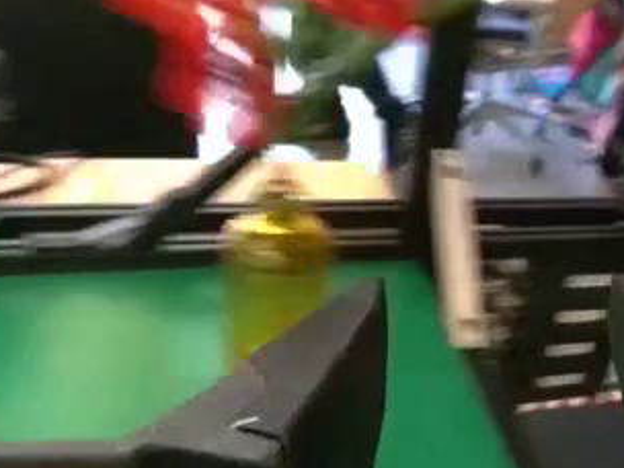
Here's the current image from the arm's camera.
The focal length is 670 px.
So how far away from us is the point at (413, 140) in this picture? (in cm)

50.7

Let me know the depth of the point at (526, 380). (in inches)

25.2

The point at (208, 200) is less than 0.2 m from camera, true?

no

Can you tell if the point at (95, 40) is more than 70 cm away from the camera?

yes

